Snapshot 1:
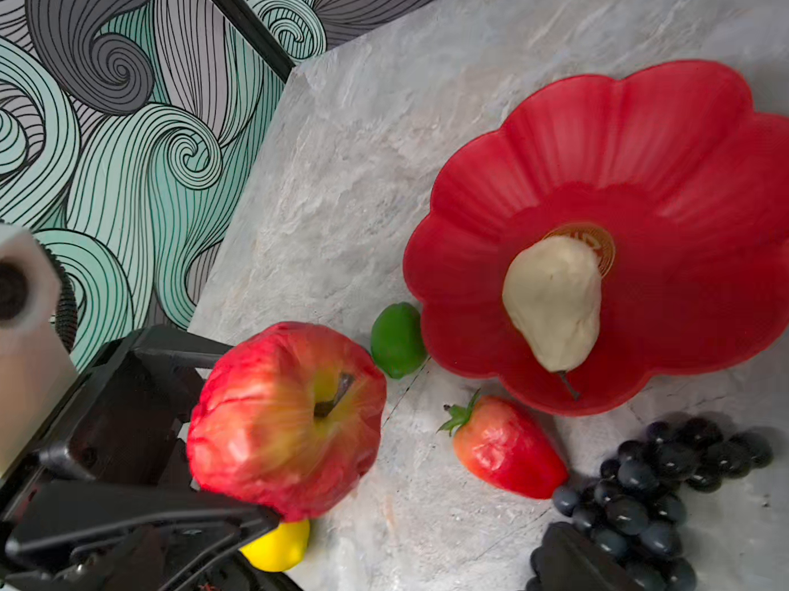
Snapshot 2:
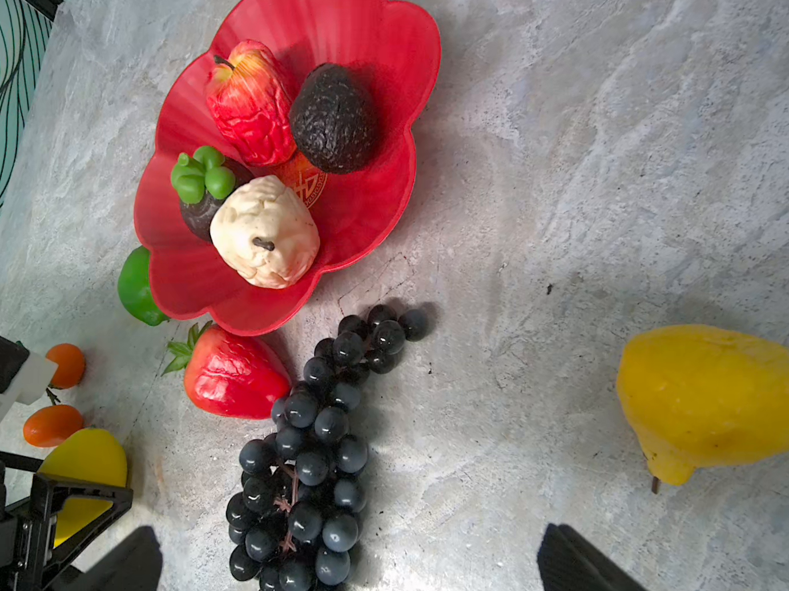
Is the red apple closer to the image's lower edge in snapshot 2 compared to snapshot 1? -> no
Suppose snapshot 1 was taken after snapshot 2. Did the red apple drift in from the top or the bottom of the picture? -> the top
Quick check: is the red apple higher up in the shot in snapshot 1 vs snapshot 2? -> no
